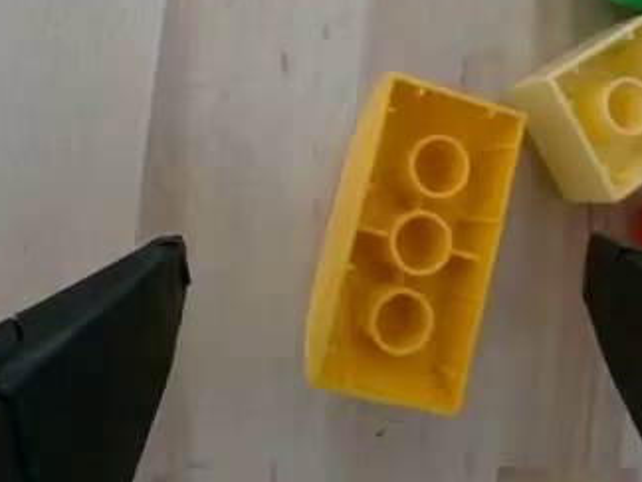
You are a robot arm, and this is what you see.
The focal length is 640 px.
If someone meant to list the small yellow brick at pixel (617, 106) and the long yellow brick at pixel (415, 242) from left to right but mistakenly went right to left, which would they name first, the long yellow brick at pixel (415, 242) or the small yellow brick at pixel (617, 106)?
the small yellow brick
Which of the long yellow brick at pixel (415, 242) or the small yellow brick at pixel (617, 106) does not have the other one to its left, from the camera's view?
the long yellow brick
